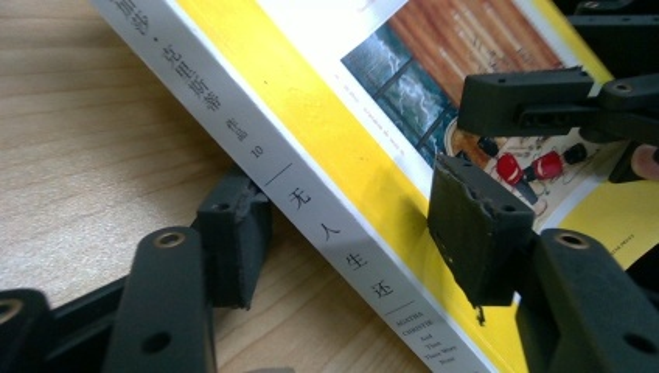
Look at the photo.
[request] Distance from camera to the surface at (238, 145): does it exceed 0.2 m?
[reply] No.
